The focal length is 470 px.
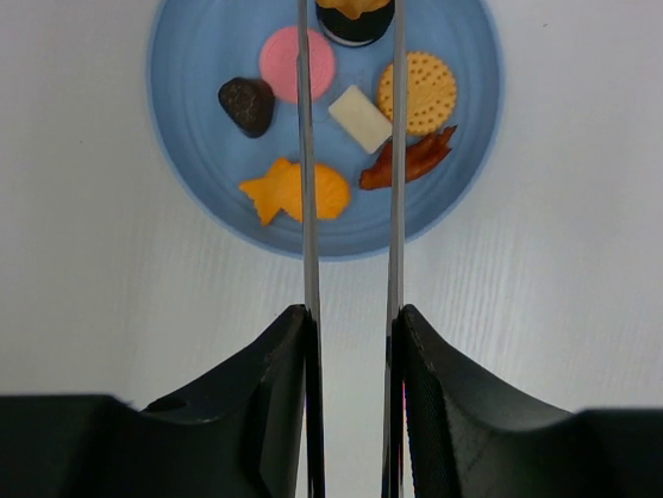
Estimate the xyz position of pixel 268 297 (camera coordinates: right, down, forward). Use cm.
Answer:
(-3.9, 3.0, 29.2)

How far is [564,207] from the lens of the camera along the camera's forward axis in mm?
293

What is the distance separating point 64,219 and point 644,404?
15.52 inches

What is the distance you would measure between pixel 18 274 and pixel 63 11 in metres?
0.16

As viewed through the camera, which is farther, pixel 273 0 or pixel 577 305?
pixel 577 305

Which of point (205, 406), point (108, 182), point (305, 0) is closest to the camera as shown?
point (205, 406)

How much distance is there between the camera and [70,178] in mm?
285

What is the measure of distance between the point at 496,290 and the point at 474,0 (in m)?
0.17

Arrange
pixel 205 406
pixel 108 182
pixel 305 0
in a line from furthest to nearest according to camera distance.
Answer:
pixel 108 182, pixel 305 0, pixel 205 406

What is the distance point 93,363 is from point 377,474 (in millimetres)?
195

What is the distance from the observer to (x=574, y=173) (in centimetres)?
29.2

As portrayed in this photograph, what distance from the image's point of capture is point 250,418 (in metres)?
0.07

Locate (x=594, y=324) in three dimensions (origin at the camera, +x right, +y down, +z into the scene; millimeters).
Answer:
(174, 50, 298)

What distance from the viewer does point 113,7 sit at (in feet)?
0.92

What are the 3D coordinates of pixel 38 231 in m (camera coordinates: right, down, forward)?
(-0.177, -0.010, 0.286)

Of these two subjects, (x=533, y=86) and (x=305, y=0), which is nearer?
(x=305, y=0)

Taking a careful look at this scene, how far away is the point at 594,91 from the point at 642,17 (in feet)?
0.18

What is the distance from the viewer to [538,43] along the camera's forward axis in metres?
0.29

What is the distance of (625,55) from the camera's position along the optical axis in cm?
28.8

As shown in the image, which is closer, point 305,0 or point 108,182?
point 305,0

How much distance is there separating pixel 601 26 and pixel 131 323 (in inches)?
13.74

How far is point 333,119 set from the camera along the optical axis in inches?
11.05

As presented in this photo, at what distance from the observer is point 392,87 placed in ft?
0.90
